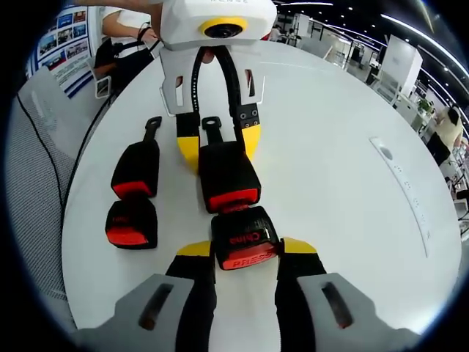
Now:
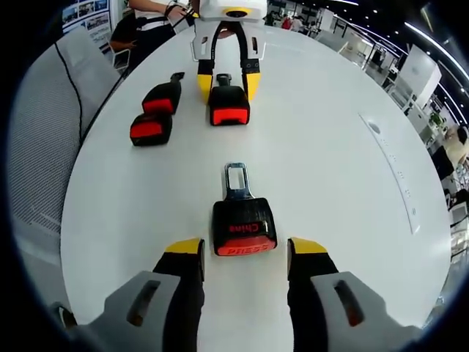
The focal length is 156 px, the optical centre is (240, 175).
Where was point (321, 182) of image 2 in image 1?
[346, 260]
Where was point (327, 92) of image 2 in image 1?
[332, 117]
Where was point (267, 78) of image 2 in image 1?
[264, 112]
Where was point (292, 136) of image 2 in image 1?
[311, 206]
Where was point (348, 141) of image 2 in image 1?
[367, 187]
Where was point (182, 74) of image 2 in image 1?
[159, 120]
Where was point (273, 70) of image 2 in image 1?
[268, 98]
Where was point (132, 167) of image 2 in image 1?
[124, 275]
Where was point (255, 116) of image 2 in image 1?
[262, 186]
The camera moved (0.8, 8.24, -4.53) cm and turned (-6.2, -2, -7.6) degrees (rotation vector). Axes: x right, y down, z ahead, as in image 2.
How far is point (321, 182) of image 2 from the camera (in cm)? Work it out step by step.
Match in image 1: (346, 260)
Lens distortion: too large to triangulate
Depth by eye: about 16.9 cm
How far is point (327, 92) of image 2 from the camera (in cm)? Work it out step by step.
Match in image 1: (332, 117)
Lens distortion: too large to triangulate
Depth by eye: about 30.9 cm
